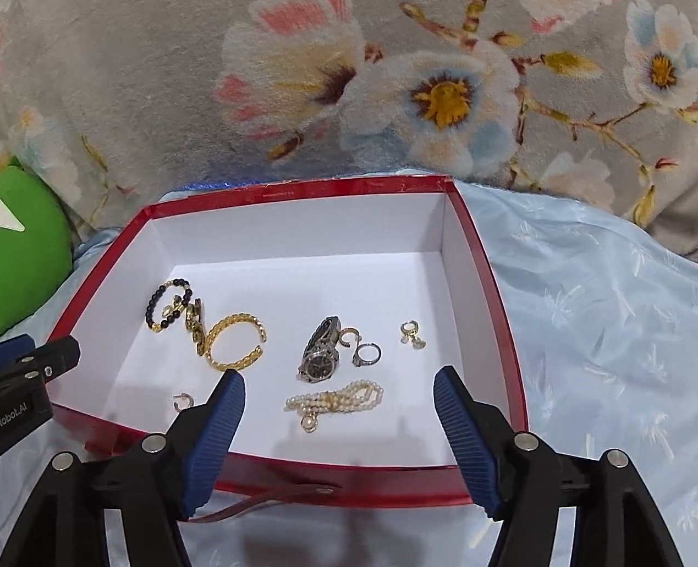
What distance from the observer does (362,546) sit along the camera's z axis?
16.3cm

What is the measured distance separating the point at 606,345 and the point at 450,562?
9.47 inches

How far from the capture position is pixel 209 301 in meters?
0.331

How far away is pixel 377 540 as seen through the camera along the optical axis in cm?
16.6

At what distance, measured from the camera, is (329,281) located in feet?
1.096

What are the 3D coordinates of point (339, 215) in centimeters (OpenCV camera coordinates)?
(-0.9, -6.5, 32.4)

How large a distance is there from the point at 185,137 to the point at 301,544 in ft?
1.473

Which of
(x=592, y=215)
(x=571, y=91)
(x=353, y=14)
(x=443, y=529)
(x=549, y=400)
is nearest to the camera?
(x=443, y=529)

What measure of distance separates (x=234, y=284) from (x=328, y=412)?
0.587 ft

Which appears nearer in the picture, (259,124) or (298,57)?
(298,57)

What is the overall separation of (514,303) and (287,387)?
0.224 m

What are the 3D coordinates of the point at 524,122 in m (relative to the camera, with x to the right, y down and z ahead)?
(0.210, -0.192, 0.336)

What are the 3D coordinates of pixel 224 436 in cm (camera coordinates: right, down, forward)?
(-3.6, 4.5, 8.8)

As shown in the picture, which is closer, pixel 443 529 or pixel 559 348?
pixel 443 529

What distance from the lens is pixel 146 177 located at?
410 mm

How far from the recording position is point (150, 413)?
240 mm

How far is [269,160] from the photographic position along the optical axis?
15.97 inches

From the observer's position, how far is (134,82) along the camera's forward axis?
0.303 metres

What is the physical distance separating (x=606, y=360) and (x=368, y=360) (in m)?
0.226

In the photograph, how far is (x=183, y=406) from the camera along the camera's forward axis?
0.798 feet

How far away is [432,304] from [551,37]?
0.321 m

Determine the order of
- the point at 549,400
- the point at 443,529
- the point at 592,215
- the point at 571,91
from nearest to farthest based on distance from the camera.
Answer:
the point at 443,529 → the point at 549,400 → the point at 571,91 → the point at 592,215

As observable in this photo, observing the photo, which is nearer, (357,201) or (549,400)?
(549,400)
